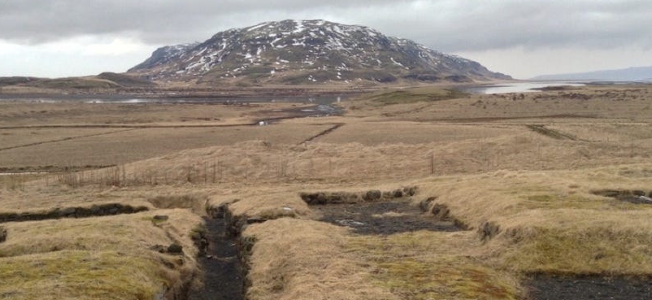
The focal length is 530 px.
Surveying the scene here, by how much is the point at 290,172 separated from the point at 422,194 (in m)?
16.8

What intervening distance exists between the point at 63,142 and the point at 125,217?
163 ft

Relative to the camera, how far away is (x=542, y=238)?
21372 mm

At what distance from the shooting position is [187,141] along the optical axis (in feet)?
243

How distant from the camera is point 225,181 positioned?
158ft

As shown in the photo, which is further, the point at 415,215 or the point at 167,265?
the point at 415,215

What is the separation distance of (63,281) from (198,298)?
5.96 metres

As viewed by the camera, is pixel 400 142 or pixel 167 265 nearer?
pixel 167 265

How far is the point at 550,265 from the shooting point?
65.1ft

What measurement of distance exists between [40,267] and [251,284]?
7429 millimetres

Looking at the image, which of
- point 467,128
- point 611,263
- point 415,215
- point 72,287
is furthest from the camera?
point 467,128

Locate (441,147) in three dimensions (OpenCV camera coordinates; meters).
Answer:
(11.90, -0.26, 55.66)

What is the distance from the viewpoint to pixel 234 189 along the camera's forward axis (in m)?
43.6

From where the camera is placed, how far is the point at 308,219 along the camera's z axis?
99.5ft

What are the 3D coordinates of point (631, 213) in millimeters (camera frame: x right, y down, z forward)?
(12998, 2699, 23252)

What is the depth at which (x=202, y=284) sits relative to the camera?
22.9 meters

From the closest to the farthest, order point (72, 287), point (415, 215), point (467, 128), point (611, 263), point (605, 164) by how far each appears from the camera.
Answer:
point (72, 287), point (611, 263), point (415, 215), point (605, 164), point (467, 128)

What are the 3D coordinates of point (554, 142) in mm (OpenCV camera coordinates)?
(23081, -748, 54675)

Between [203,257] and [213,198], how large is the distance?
13495 millimetres

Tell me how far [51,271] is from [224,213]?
18591 mm

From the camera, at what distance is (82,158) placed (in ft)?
200

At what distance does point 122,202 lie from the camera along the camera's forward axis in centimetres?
3605

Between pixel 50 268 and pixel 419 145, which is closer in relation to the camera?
pixel 50 268
